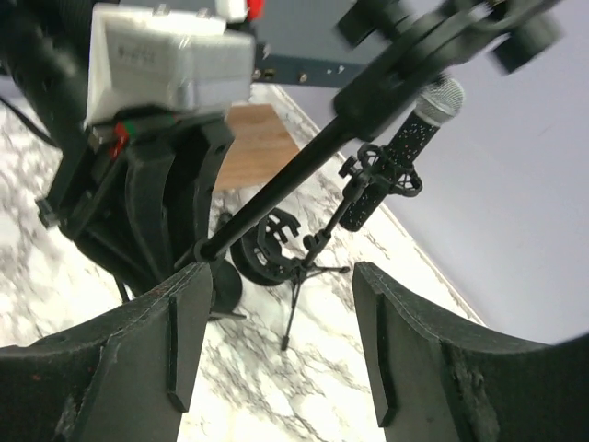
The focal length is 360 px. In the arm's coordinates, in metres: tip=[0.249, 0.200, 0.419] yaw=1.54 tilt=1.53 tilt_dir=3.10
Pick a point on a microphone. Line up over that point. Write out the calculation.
Microphone: pixel (440, 100)
Where the gripper would land: (196, 427)
Error right in the image ≈ 0.190 m
Error up in the image ≈ 0.273 m
Image right, in the arm's axes = (cos(yaw), sin(yaw)) = (cos(1.54), sin(1.54)) = (0.031, 1.000)
Image up, in the arm's axes = (-sin(yaw), cos(yaw)) = (-1.000, 0.031)
Move = error right * image right + error up * image up = 0.190 * (0.031, 1.000) + 0.273 * (-1.000, 0.031) = (-0.267, 0.198) m
Target = tip + move = (0.249, 0.200) + (-0.267, 0.198) = (-0.018, 0.398) m
Distance to move = sqrt((-0.267)^2 + 0.198^2) = 0.332 m
Already lined up (within 0.02 m)? 0.332 >= 0.02, so no
